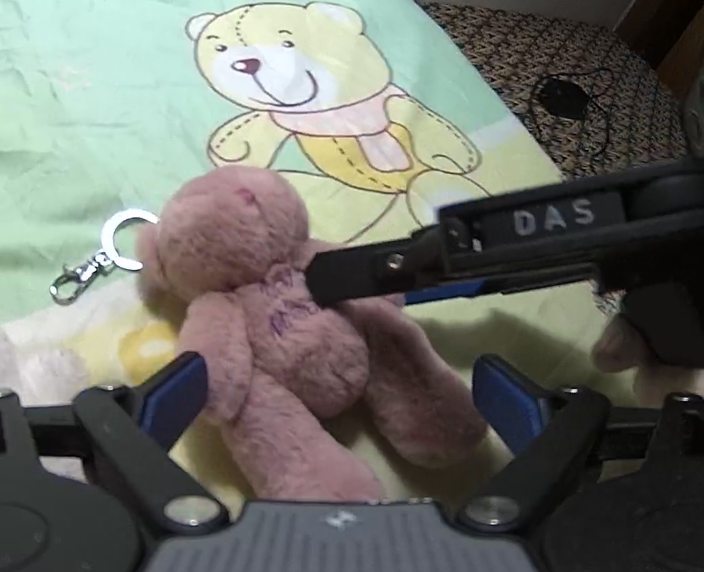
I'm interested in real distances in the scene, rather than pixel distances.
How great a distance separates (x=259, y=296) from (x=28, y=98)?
0.202 meters

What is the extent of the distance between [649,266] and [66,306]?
0.227 m

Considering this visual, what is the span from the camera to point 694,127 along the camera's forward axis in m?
0.178

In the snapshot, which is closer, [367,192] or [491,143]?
[367,192]

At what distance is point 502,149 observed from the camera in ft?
1.177

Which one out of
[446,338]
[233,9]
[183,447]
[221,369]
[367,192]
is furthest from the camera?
[233,9]

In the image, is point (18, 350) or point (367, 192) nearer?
point (18, 350)

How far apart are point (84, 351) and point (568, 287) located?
0.273 m

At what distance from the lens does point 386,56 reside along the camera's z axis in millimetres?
375

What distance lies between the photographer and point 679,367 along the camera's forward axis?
0.156 metres

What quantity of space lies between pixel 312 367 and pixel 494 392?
7.2 centimetres

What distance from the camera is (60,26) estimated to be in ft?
0.928

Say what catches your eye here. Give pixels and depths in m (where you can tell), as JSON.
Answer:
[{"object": "black cable", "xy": [571, 101]}, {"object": "pink plush bear", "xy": [282, 321], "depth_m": 0.182}, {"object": "metal key ring", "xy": [102, 252]}]

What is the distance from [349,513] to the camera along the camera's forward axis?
2.54 inches

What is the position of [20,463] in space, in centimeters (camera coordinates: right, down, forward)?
(-5.1, 2.9, 6.5)

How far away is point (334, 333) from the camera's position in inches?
7.33

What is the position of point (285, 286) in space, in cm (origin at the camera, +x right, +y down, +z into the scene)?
(-2.4, 0.0, 18.8)

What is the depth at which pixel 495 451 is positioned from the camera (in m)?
0.231
